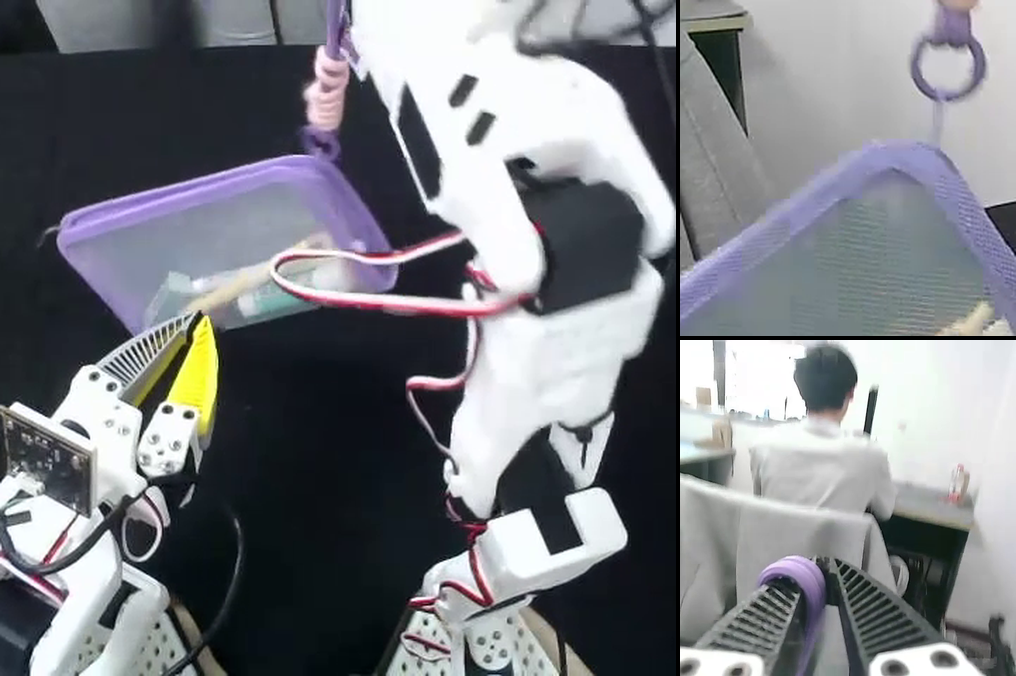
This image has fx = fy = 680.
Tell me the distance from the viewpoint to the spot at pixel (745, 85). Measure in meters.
about 1.92m
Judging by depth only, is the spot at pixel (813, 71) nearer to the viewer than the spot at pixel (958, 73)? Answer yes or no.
no
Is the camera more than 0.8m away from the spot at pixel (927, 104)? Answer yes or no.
yes
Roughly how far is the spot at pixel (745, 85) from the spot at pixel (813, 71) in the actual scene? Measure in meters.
about 0.19m
